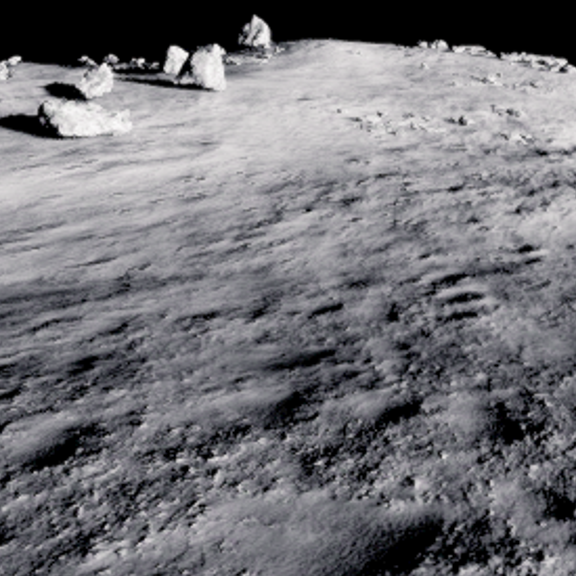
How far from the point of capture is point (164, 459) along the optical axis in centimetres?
581

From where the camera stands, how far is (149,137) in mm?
27921

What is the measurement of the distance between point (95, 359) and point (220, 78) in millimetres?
30701

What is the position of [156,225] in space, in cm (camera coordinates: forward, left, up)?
(1691, 333, 161)

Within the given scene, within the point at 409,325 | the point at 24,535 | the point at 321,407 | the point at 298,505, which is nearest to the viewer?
the point at 24,535

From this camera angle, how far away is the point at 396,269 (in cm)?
1325

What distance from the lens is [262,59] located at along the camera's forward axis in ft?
185

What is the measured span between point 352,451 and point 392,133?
91.6ft

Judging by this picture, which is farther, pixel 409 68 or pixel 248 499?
pixel 409 68

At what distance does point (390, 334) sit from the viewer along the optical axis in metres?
9.62

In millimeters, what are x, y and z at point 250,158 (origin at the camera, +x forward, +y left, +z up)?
(25133, 1411, 4929)

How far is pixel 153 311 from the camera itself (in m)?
10.8

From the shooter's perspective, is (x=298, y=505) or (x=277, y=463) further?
(x=277, y=463)

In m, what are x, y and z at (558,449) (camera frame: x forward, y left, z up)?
(5.97, -2.39, -1.42)

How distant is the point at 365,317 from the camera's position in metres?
10.3

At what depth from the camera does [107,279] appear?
13081 millimetres

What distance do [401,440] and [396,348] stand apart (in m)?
2.87

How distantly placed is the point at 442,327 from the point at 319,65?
4620 cm

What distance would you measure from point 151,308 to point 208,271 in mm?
2708

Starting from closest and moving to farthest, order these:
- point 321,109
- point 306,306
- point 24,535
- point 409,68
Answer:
point 24,535, point 306,306, point 321,109, point 409,68

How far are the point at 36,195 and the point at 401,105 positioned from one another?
967 inches

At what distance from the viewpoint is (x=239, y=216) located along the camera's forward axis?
57.7 feet

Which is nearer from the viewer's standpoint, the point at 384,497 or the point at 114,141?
the point at 384,497
